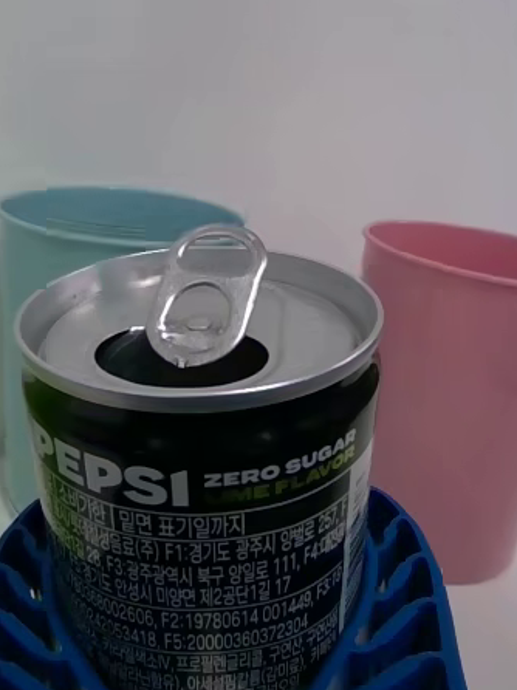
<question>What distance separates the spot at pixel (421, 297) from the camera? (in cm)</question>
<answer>38.3cm</answer>
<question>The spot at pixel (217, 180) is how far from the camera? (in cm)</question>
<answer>51.2cm</answer>
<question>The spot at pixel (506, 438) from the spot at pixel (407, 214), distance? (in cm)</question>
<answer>31.6cm</answer>
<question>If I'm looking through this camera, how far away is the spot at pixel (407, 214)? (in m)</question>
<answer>0.651m</answer>
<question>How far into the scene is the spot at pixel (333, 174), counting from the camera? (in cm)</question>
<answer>57.7cm</answer>
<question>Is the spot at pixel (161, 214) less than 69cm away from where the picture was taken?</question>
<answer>Yes</answer>
